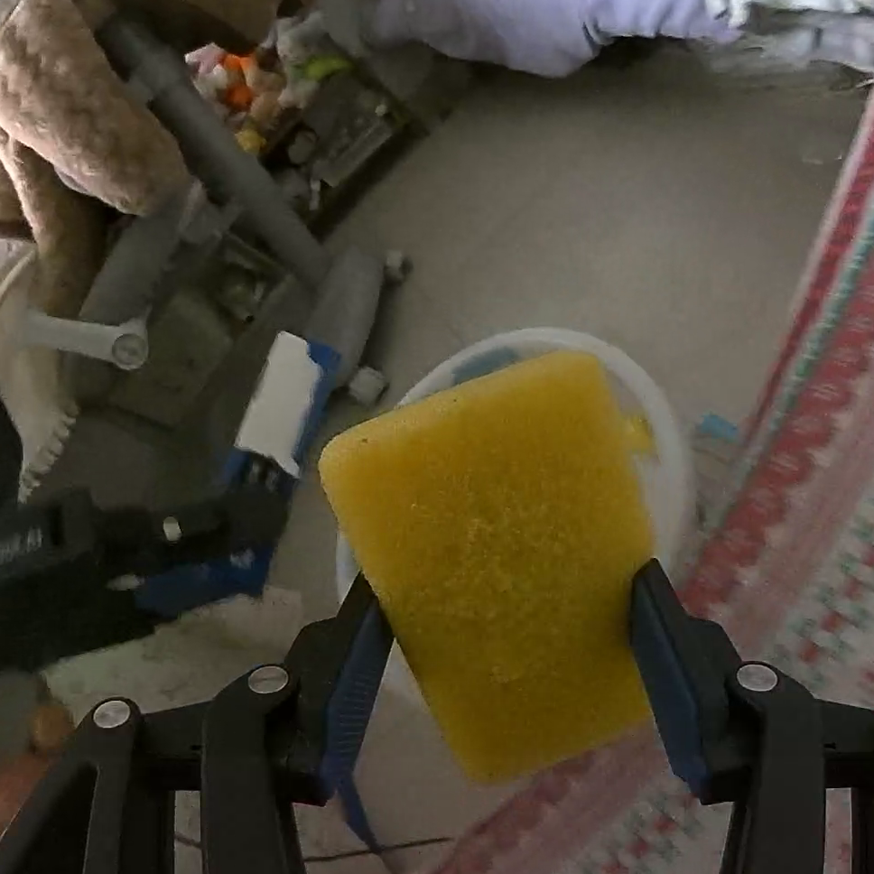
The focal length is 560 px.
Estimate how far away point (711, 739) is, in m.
0.063
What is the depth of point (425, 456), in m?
0.097
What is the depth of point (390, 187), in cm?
135.9
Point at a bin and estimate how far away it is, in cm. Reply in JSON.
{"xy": [655, 420], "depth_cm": 21.2}
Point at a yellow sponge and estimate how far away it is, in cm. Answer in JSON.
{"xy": [501, 564], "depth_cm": 9.9}
